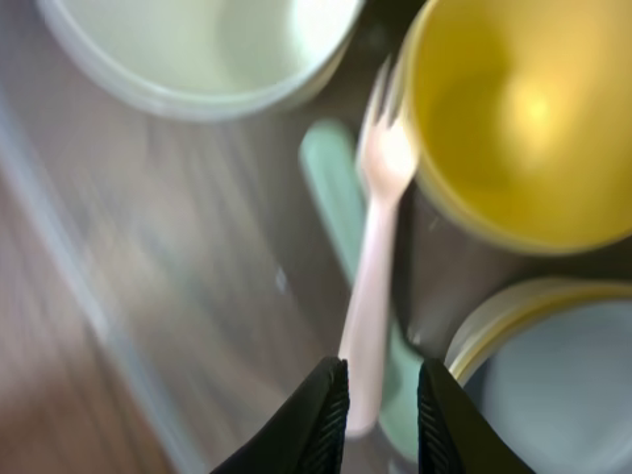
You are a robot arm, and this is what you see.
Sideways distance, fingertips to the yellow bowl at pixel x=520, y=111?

2.3 inches to the right

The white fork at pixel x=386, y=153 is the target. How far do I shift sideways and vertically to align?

0.1 inches to the right, 1.0 inches up

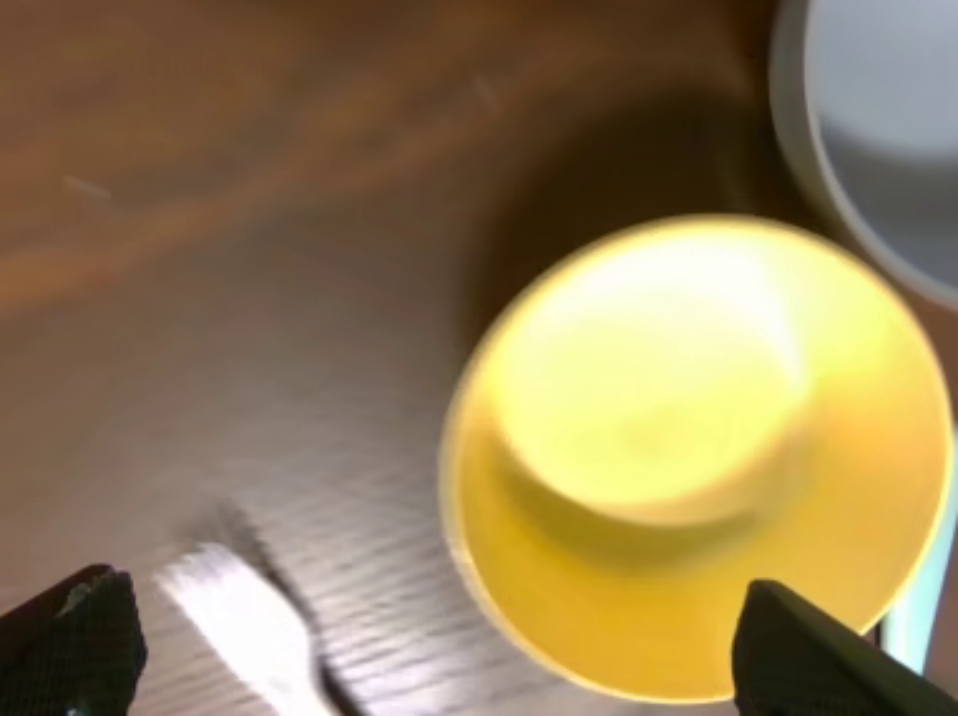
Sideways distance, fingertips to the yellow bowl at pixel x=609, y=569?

2.0 inches to the right

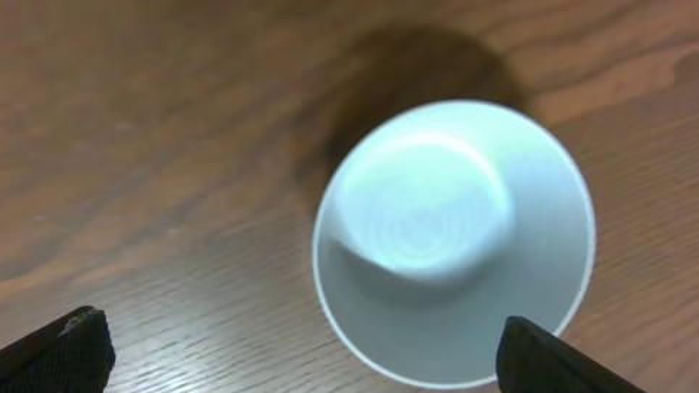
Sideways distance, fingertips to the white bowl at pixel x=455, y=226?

3.1 inches to the right

